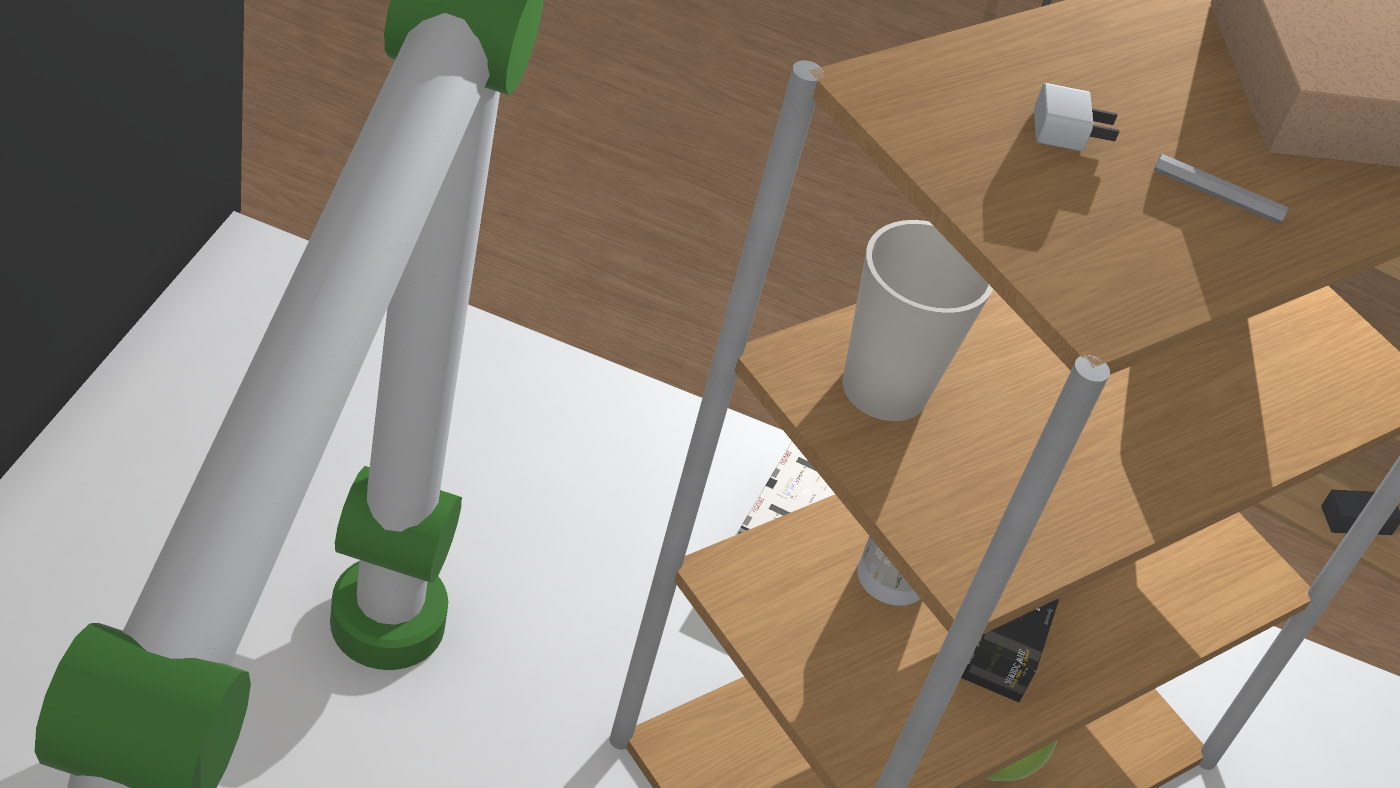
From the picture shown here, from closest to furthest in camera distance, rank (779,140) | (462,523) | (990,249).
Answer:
1. (990,249)
2. (779,140)
3. (462,523)

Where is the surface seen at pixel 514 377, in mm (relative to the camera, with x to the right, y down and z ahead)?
(-152, -13, 1590)

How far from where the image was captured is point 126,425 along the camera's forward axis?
4.864 ft

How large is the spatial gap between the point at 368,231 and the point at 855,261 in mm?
2030

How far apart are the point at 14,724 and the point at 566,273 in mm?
1566

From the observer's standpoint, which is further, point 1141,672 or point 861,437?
point 1141,672

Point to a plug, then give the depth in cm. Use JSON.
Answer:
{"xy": [1070, 118], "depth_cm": 92.7}

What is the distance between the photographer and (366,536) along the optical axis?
1.29 meters

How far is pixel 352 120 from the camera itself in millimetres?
2926

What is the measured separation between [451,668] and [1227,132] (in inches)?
27.09

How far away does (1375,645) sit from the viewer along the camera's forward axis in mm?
2590

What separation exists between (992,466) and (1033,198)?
0.655 feet

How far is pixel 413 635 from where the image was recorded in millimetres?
1359

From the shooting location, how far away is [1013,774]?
4.460 feet

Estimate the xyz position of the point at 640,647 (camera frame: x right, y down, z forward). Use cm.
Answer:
(-3.9, 16.7, 128.2)

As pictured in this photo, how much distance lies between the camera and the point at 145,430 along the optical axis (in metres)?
1.48

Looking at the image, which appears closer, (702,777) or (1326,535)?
(702,777)

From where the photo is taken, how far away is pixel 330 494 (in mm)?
1474
